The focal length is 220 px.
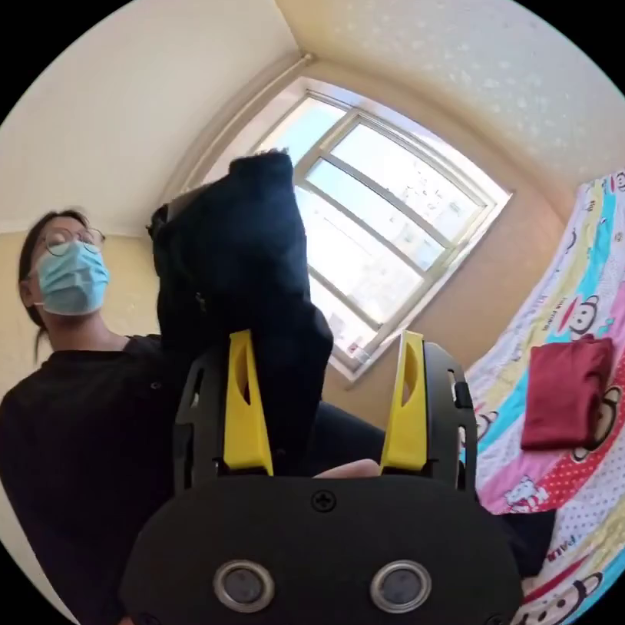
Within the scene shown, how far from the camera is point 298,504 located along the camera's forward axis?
0.128 ft

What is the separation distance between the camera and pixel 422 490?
39mm

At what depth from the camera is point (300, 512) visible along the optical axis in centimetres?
3.7

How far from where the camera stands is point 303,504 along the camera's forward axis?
1.54 inches

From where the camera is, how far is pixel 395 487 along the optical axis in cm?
4.0

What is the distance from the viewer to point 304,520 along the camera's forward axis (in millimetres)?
36
